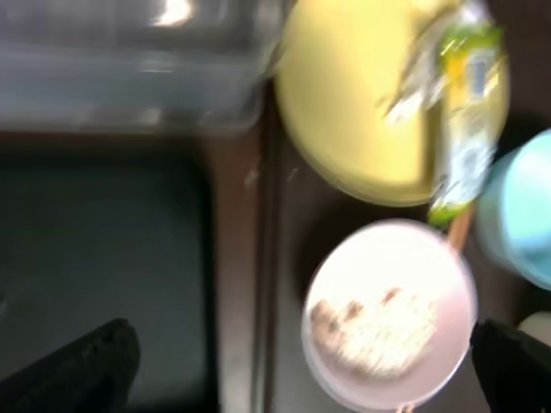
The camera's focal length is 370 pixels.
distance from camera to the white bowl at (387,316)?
Around 11.1 inches.
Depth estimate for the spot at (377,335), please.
11.0 inches, roughly.
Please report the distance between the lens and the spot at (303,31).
It's 10.5 inches away.
